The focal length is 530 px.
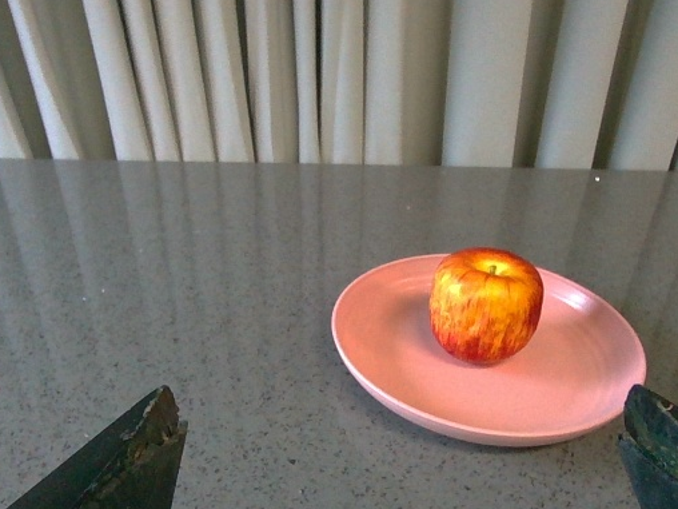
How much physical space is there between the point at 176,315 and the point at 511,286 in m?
0.239

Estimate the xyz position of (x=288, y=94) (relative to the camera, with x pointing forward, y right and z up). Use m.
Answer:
(0.694, -0.064, 0.204)

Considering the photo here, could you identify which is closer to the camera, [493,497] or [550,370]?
[493,497]

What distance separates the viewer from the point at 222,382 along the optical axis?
0.329 metres

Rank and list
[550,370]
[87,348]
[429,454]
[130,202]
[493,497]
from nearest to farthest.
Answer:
1. [493,497]
2. [429,454]
3. [550,370]
4. [87,348]
5. [130,202]

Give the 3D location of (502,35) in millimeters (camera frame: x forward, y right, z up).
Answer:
(641, 194, 259)

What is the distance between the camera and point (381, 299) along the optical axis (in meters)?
0.390

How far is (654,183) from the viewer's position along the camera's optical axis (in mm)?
675

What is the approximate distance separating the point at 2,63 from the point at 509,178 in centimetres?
66.6

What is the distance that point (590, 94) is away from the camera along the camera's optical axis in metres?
0.668

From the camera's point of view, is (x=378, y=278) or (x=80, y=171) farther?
(x=80, y=171)

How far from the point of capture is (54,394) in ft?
1.044

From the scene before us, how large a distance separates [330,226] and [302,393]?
9.91 inches

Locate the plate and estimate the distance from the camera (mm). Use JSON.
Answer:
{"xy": [558, 401], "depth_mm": 309}

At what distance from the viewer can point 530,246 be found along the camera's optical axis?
1.675ft

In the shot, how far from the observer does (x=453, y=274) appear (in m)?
0.323

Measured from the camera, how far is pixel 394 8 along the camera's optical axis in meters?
0.629

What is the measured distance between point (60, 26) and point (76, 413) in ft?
1.844
